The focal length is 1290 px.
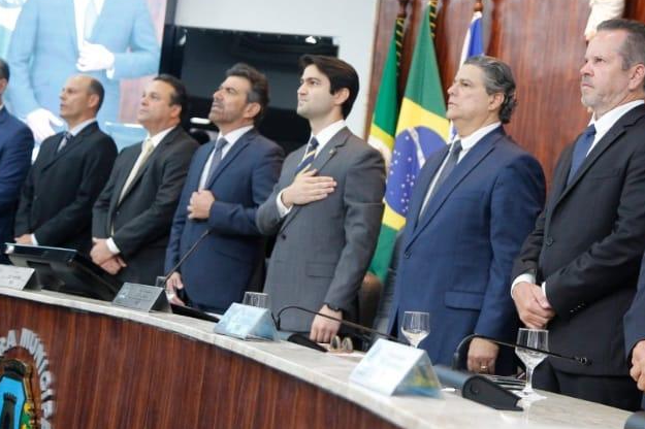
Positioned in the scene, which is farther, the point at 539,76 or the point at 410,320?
the point at 539,76

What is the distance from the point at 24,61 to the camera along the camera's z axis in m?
7.97

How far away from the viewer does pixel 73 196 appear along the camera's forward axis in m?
5.55

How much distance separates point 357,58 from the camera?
7952mm

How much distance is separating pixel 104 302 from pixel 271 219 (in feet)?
4.05

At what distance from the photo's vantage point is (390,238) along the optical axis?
19.5ft

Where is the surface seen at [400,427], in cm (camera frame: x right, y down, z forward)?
(9, 25, 153)

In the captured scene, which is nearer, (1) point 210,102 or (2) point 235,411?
(2) point 235,411

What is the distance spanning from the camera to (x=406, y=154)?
20.0 ft

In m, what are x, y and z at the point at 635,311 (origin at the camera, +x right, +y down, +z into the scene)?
(0.68, 0.21, 2.75)

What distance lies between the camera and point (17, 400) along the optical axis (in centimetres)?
325

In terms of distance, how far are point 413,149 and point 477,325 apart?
2491 millimetres

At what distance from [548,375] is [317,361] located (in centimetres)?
121

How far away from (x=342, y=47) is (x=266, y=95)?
3.01 metres

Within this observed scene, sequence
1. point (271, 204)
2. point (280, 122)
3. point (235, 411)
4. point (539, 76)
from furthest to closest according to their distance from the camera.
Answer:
point (280, 122)
point (539, 76)
point (271, 204)
point (235, 411)

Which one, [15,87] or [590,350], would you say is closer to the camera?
[590,350]

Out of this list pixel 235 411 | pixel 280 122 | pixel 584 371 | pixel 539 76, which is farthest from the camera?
pixel 280 122

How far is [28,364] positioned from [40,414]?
0.16 m

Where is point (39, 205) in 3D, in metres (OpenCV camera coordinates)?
(-1.18, -0.04, 5.56)

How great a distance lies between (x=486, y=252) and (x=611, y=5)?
5.72 feet

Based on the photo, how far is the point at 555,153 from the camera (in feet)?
18.1

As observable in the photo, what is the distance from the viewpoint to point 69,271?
3356 mm

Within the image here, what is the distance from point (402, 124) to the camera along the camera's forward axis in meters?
6.13
